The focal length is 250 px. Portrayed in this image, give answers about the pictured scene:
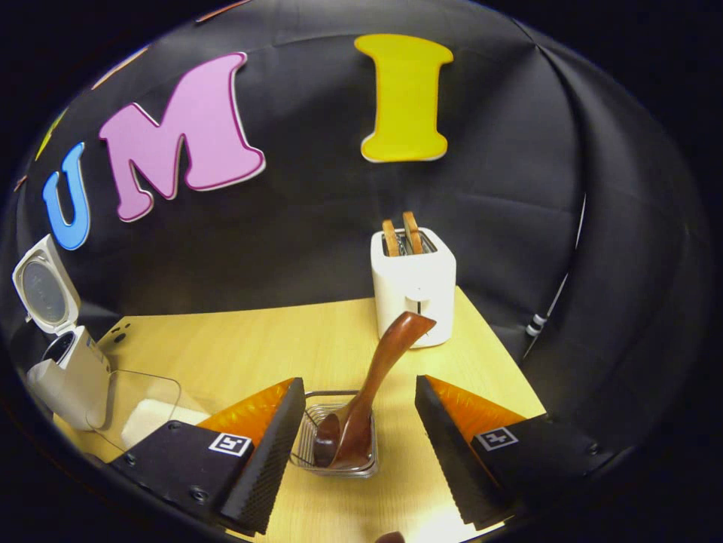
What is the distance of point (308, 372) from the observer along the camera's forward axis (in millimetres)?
342

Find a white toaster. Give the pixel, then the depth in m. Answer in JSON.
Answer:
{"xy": [413, 286], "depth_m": 0.300}

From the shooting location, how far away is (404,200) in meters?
0.42

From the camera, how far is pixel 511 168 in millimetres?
353

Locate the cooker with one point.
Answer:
(69, 370)

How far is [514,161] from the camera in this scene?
343mm

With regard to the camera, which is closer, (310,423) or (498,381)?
(310,423)

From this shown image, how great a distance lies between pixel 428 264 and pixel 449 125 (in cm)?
28.5

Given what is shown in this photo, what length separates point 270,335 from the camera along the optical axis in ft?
1.44

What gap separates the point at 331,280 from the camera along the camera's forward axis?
506 mm

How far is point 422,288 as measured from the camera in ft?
0.98

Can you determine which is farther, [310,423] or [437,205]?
[437,205]

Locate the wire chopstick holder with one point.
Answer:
[337, 440]

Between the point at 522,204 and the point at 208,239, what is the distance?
616mm

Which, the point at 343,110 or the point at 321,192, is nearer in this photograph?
the point at 343,110

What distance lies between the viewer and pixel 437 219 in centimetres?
45.0

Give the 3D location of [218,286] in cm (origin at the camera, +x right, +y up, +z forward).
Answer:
(-32.5, -3.8, 47.8)

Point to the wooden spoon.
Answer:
(369, 400)

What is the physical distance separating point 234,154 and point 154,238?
273 millimetres

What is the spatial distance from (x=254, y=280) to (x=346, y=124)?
39.1cm

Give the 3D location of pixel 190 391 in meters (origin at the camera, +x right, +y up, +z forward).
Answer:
(-0.299, -0.237, 0.291)
